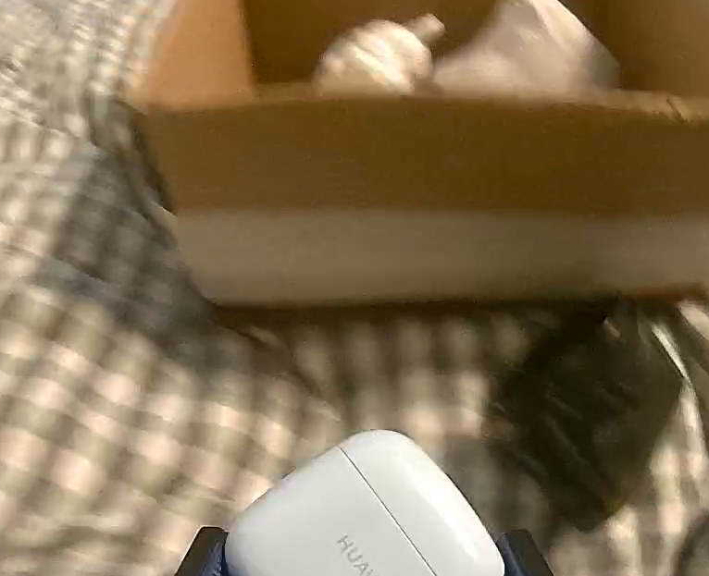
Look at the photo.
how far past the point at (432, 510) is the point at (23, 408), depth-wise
It's 0.044 metres deeper.
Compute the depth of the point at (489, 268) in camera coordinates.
0.192 metres or so.
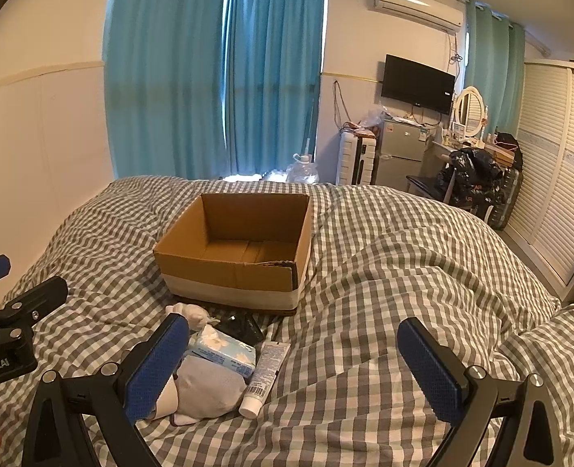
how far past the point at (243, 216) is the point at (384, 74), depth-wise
It's 1.344 metres deeper.
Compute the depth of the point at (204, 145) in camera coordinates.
1.960 metres or so.
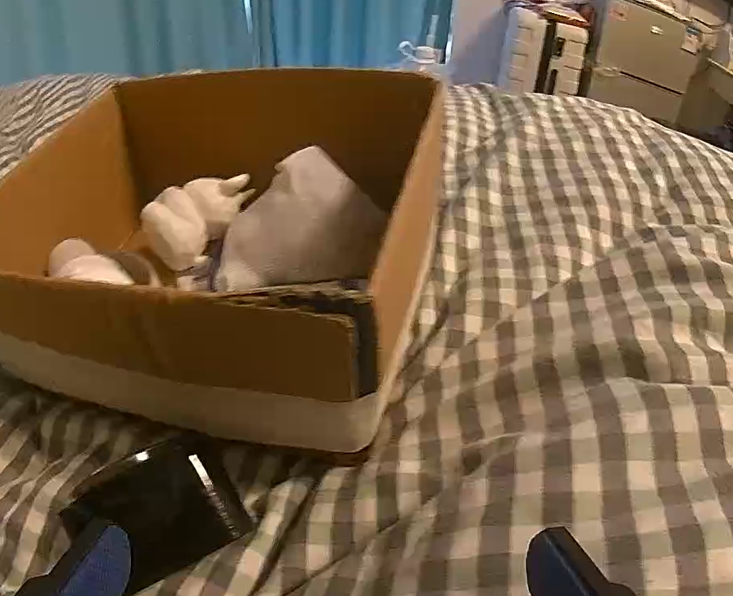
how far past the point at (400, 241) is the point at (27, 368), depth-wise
It's 0.040 metres deeper.
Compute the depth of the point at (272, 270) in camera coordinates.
0.266 metres or so.
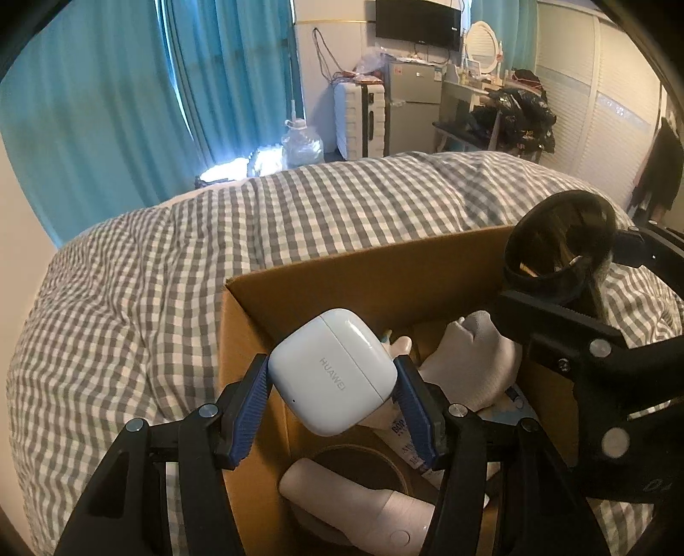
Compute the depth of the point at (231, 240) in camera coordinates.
0.288 metres or so.
